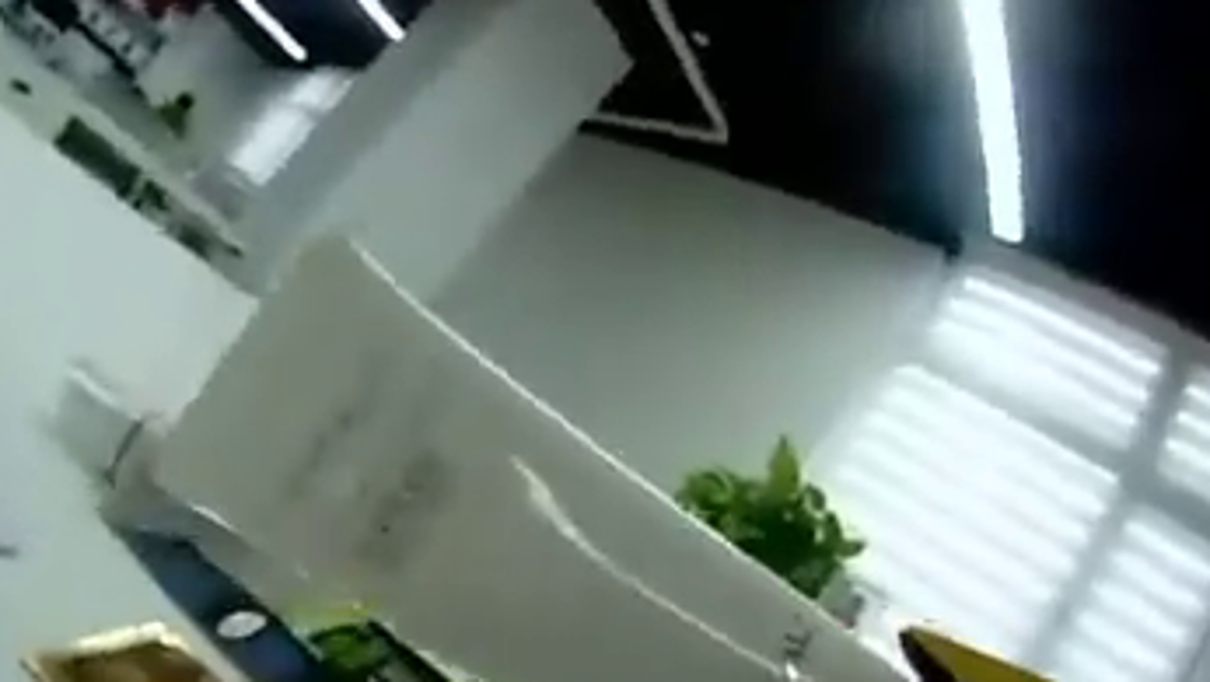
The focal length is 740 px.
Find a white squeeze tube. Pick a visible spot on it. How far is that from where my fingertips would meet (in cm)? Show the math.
Where the fingertips would meet: pixel (583, 673), depth ≈ 12.4 cm
White squeeze tube: pixel (347, 438), depth ≈ 12.0 cm
Ahead = object depth - fingertip depth = 12.0 - 12.4 = -0.4 cm
Right of the fingertips ≈ -4.0 cm
Down from the fingertips ≈ -4.2 cm
Straight-line distance = √(ahead² + right² + down²) = √((-0.4)² + (-4.0)² + (-4.2)²) = 5.8 cm
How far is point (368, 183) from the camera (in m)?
2.75
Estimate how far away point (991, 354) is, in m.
2.65
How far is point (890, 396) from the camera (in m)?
2.77
